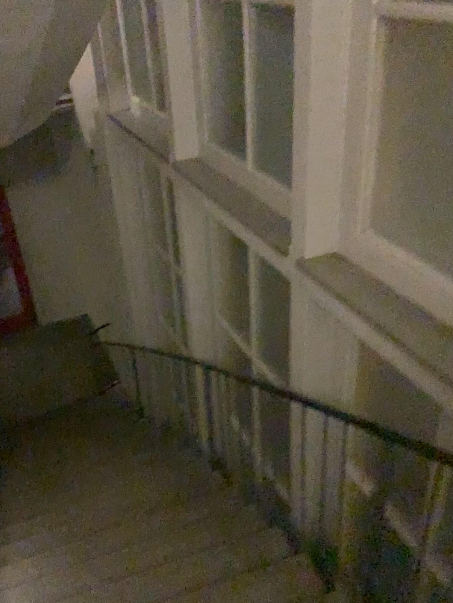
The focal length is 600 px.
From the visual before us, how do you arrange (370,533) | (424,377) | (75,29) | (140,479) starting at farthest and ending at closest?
(140,479)
(75,29)
(370,533)
(424,377)

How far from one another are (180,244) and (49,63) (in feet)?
4.81

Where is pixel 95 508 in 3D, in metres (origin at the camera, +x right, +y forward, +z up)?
(-0.86, 3.93, -1.36)

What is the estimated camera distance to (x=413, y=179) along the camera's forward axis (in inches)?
85.5

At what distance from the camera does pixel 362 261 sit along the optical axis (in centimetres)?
253

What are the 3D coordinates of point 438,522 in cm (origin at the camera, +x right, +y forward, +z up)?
(94, 267, -98)

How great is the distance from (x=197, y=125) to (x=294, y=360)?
1.73 meters

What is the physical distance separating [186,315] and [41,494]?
5.60 feet

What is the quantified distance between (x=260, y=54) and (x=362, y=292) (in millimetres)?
1270

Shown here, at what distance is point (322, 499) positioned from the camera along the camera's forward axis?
10.7ft

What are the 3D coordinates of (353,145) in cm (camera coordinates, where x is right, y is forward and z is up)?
(50, 238, 61)

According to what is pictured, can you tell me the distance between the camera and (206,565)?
2890mm

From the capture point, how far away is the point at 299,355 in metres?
3.01

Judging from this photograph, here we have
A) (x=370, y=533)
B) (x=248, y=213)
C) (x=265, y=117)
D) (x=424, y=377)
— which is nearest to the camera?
(x=424, y=377)

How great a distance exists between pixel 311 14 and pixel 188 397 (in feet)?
10.4

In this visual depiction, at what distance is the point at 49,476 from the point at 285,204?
10.1 ft

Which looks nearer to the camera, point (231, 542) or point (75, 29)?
point (231, 542)

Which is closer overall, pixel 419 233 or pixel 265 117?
pixel 419 233

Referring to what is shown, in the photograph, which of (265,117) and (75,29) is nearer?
(265,117)

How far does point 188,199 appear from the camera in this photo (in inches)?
163

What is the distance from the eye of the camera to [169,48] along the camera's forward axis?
3.76 m

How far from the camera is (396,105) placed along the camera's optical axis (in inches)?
84.1

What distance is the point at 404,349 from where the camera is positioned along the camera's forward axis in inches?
84.9
